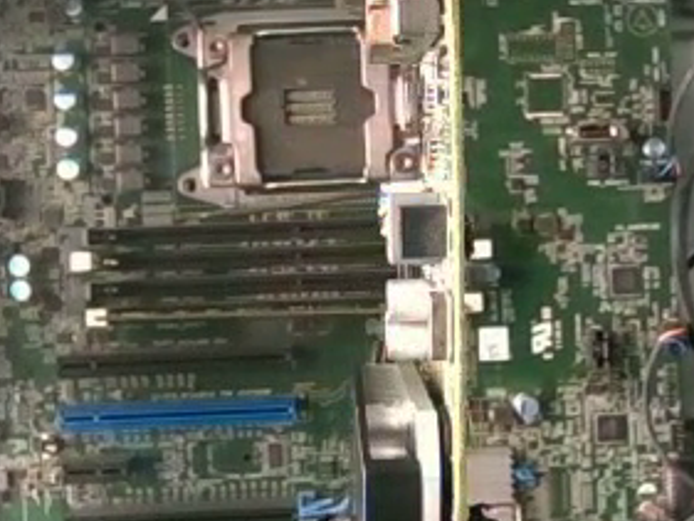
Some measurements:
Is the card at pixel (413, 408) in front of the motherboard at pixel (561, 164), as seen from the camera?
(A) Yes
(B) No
A
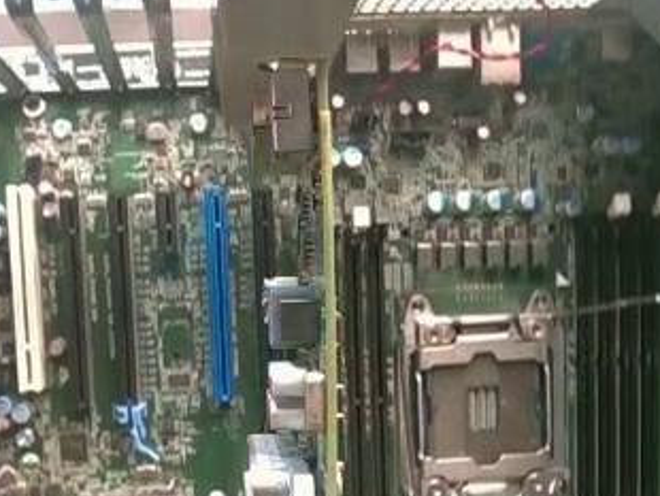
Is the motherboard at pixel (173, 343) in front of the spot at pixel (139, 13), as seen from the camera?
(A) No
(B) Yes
A
